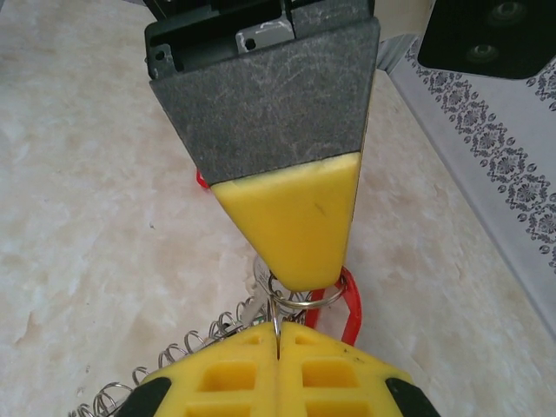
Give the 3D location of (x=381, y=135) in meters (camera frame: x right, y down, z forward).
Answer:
(0.188, -0.139, 0.621)

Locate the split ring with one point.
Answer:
(306, 300)

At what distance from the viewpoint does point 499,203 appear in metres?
0.592

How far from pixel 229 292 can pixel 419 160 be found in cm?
45.1

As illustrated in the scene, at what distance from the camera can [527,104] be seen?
1.842 feet

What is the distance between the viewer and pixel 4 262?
0.274 metres

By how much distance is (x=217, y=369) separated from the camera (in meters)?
0.071

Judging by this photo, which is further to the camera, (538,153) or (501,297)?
(538,153)

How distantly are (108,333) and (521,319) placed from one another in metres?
0.526

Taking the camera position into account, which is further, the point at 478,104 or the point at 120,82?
the point at 478,104

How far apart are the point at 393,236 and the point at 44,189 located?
0.414 meters

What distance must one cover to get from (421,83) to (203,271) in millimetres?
668

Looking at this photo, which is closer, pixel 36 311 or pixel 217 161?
pixel 217 161

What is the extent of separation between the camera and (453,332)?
1.363 ft

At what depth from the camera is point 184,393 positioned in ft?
0.198

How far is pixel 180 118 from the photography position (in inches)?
3.16

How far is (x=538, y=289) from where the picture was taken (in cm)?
52.4

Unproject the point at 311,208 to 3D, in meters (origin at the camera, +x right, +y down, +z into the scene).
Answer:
(0.008, -0.001, 0.078)
